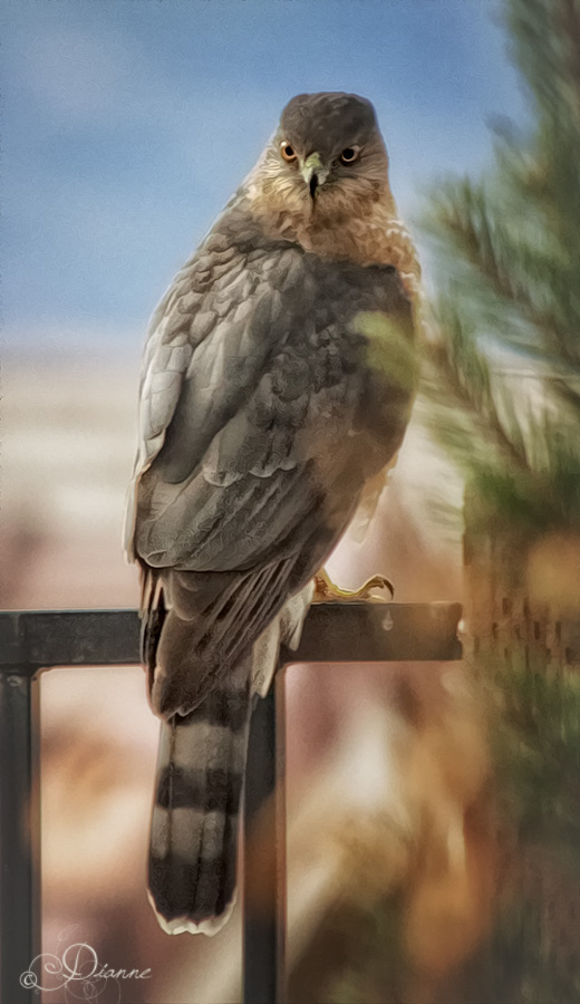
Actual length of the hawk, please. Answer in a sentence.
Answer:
The longest measurement of the hawk is around 420 millimeters.
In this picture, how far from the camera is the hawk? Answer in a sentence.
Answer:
The hawk is at a depth of 586 millimeters.
